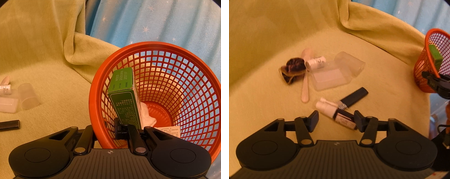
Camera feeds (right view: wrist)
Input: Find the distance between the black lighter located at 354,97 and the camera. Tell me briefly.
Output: 213 millimetres or so.
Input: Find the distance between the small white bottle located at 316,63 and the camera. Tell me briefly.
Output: 236 millimetres or so.
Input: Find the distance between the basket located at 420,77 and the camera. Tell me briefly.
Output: 266 millimetres or so.
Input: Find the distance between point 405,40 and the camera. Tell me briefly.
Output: 344 millimetres or so.
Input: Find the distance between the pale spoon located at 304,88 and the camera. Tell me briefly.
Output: 214 millimetres or so.
